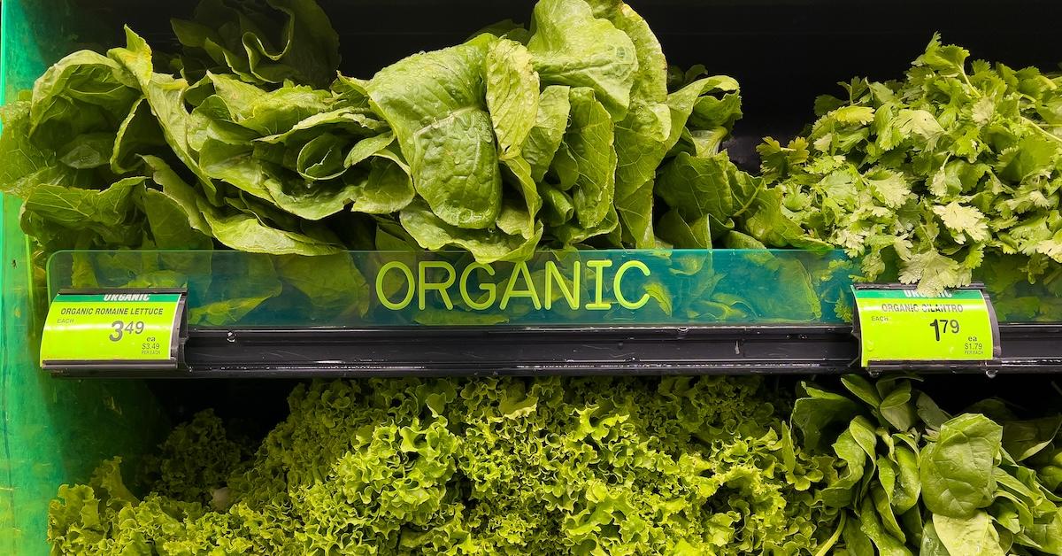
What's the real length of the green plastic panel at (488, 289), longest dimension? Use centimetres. 41.1
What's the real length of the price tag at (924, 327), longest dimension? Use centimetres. 7.3
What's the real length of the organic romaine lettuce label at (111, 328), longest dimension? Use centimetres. 6.9
